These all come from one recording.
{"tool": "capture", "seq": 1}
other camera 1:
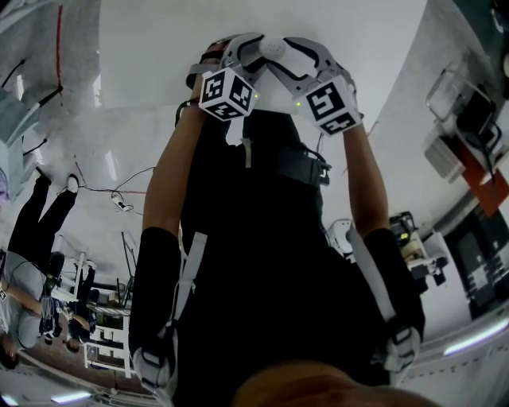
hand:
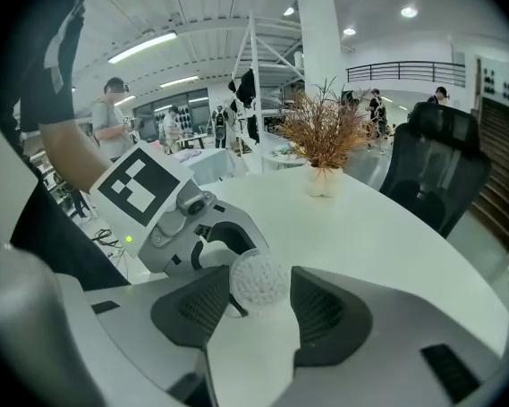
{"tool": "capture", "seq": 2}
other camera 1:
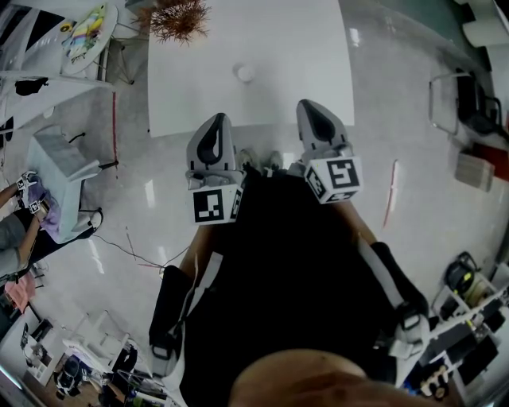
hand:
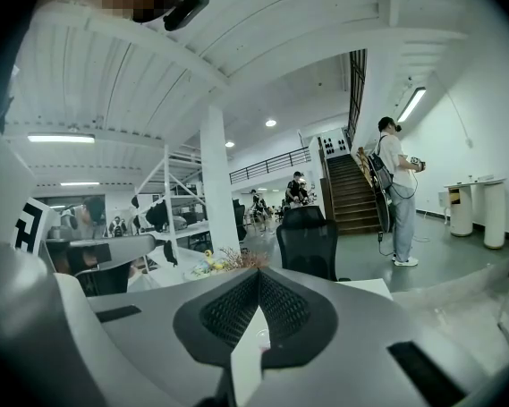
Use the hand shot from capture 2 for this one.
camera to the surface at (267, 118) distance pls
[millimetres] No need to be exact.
About 5556 mm.
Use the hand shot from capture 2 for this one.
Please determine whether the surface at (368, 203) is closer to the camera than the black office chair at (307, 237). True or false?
False.
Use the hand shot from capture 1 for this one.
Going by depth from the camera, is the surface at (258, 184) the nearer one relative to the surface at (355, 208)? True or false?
False.
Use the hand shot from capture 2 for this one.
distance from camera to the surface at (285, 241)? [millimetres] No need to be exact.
About 1117 mm.
